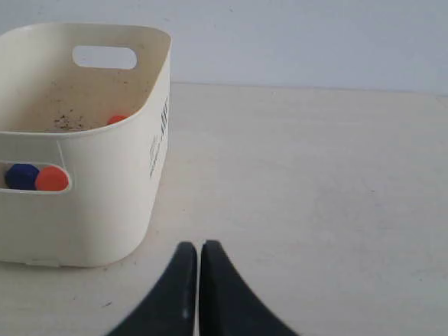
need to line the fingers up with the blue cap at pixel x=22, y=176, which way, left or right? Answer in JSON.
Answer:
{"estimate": "left"}
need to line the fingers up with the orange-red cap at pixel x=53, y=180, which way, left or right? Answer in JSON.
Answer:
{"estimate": "left"}
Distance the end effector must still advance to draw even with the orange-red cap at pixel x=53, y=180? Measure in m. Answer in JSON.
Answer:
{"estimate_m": 0.257}
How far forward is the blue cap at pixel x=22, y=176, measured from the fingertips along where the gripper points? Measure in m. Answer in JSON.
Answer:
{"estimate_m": 0.268}
